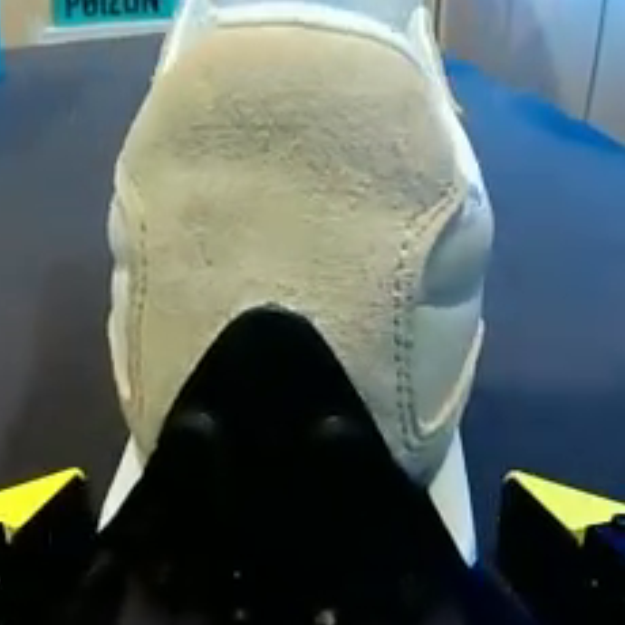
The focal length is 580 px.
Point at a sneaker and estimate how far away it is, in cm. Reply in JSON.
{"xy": [300, 210], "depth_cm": 9.6}
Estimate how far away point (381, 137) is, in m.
0.094
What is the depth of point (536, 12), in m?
2.094
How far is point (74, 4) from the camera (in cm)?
158.5
